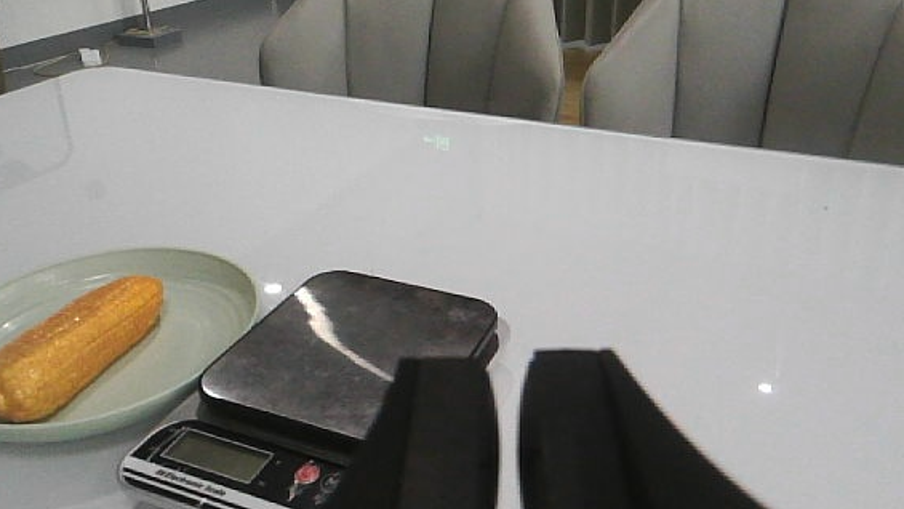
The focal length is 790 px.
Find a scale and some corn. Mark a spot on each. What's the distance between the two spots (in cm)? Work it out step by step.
Scale: pixel (250, 455), depth ≈ 40.8 cm
Corn: pixel (44, 367), depth ≈ 44.8 cm
Offset across the image ≈ 13.3 cm
Depth offset = 44.8 − 40.8 = 4.0 cm
Straight-line distance = √(offset across the image² + depth offset²) = √(13.3² + 4.0²) = 13.9 cm
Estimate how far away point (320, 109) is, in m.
0.988
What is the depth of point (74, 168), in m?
0.811
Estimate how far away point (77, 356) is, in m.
0.467
